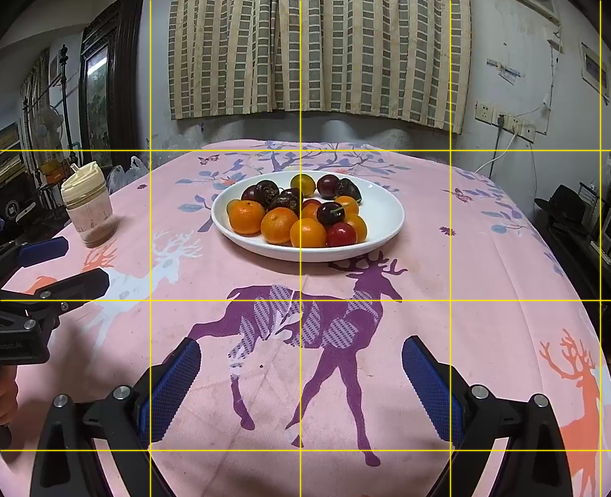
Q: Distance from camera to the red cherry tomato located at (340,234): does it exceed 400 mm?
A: Nope
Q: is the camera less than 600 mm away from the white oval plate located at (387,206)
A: Yep
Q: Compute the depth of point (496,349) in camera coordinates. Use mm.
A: 168 mm
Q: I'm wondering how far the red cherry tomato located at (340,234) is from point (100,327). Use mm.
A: 266 mm
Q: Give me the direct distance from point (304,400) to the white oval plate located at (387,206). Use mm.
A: 287 mm
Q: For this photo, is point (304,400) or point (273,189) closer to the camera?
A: Point (304,400)
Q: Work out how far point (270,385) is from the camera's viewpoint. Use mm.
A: 159 mm
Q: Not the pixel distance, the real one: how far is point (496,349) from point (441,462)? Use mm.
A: 119 mm
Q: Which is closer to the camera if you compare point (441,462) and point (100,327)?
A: Point (441,462)
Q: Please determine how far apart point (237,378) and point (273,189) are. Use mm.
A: 237 mm
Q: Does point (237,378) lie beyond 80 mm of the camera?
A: Yep
